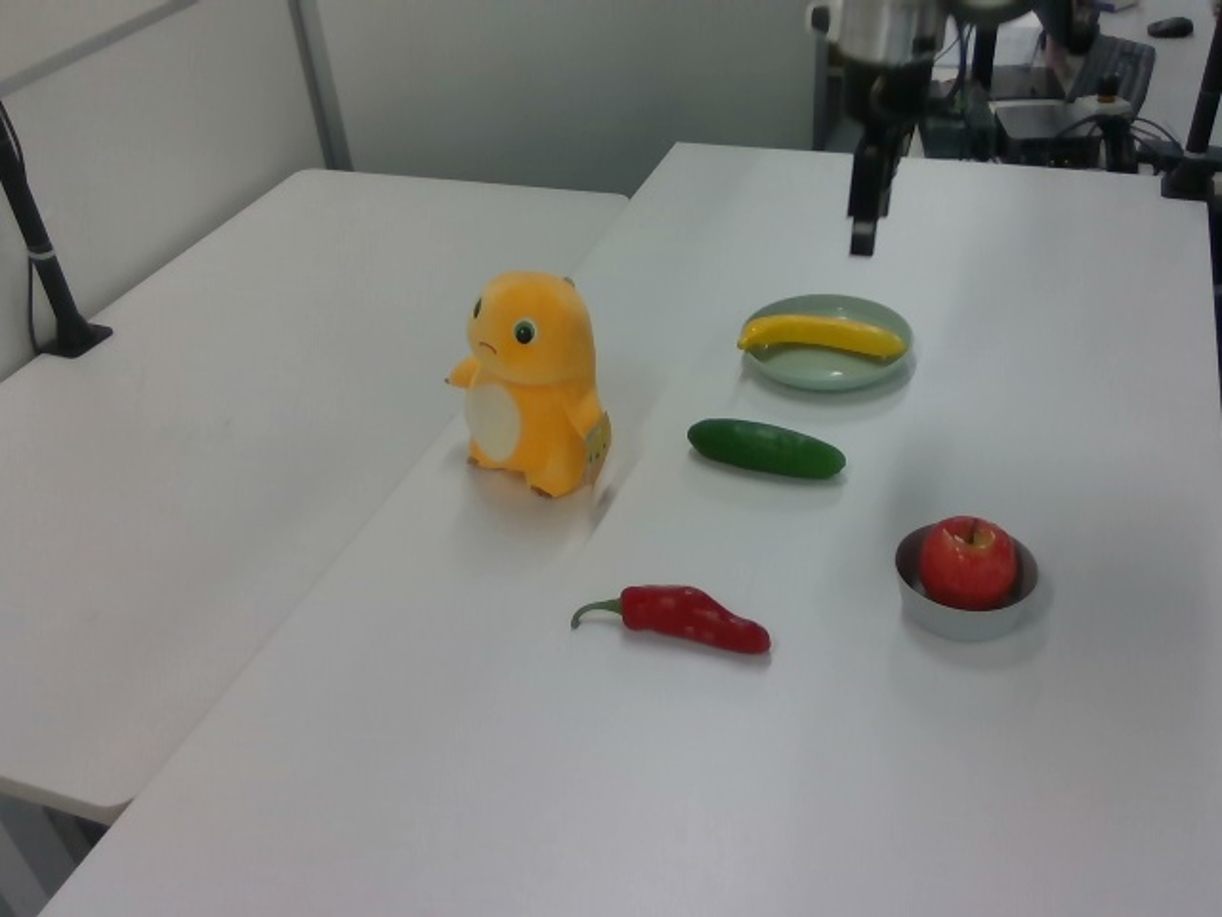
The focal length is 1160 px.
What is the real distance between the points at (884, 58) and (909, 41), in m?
0.023
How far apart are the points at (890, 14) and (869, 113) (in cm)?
8.5
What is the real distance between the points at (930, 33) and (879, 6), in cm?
5.0
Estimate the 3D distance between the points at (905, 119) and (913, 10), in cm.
9.2
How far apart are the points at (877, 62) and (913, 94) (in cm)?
4.2
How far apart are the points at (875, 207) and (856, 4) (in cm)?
16.5
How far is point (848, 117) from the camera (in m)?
1.015
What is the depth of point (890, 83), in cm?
97.8
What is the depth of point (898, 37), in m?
0.950
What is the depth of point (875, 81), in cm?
98.3
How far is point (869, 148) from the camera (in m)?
1.002
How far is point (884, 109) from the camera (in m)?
0.991
